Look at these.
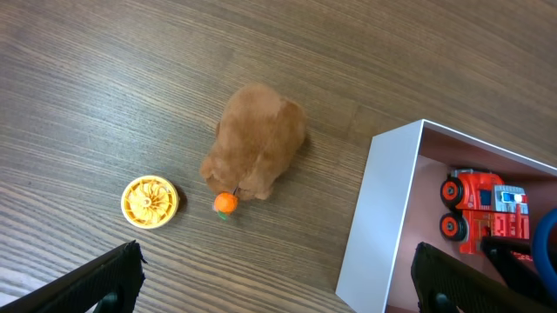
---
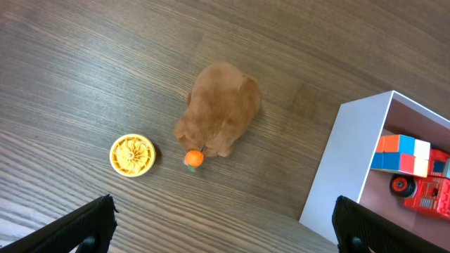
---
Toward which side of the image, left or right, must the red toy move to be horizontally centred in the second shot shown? left
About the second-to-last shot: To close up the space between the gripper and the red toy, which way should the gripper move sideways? right
